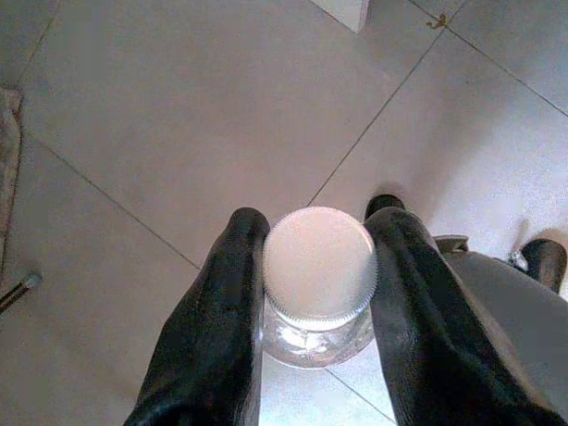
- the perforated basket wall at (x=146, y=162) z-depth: Not found
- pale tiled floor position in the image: (x=173, y=131)
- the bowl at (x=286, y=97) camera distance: No bowl in this image
